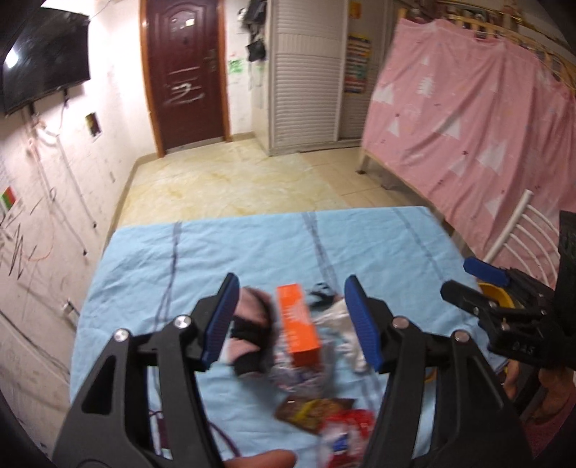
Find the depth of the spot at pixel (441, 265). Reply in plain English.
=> The camera sees the spot at pixel (441, 265) at a depth of 28.0 cm.
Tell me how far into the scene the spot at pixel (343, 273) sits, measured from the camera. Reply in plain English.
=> The depth of the spot at pixel (343, 273) is 27.2 cm.
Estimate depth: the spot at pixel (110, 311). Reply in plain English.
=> From the look of it, the spot at pixel (110, 311) is 19.8 cm from the camera.
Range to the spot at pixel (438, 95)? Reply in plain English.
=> From where the picture was taken, the spot at pixel (438, 95) is about 103.4 cm away.
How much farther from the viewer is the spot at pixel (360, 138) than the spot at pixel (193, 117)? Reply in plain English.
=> Compared with the spot at pixel (193, 117), the spot at pixel (360, 138) is farther from the lens by 33.9 cm.
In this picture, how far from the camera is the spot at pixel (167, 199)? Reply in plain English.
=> The distance between the lens and the spot at pixel (167, 199) is 159.8 cm.
